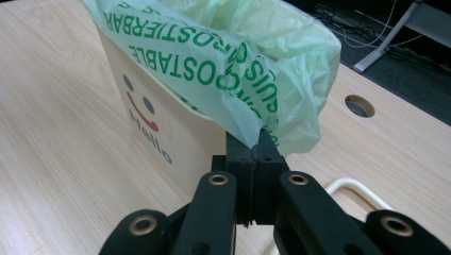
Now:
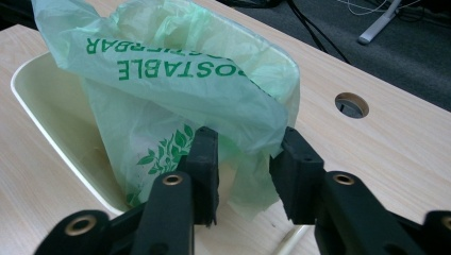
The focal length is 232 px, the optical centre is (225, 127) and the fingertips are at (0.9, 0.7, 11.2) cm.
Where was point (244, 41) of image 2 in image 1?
[290, 17]
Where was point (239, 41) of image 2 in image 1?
[285, 17]
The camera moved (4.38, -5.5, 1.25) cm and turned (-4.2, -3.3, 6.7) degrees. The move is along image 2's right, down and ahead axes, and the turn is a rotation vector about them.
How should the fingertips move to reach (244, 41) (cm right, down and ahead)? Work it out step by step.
Same point in image 1: (290, 17)
Lens distortion: small
Corrected for the turn = (290, 17) rotated by (4.2, 3.3, -6.7) degrees = (292, -15)
Parallax in y = -15 - 41 = -56 px
Pixels from centre = -15 - 127 = -142 px
Depth = (focal length * move down - pixels from centre * move ahead) / parallax = (232 * (-5.5) - (-142) * 1.25) / (-56) = (-1276 - (-177.5)) / (-56) = -1098.5 / (-56) = 19.6 cm
Right of the camera = (x - centre x) * depth / focal length = (244 - 225) * 19.6 / 232 = 1.6 cm
Down from the camera = (y - centre y) * depth / focal length = (41 - 127) * 19.6 / 232 = -7.3 cm
From the fingertips = (right, down, depth) - fingertips = (1.6, -7.3, 19.6) - (0.9, 0.7, 11.2) = (0.7, -8.0, 8.4) cm
If I closed now, would that point be between the fingertips? no
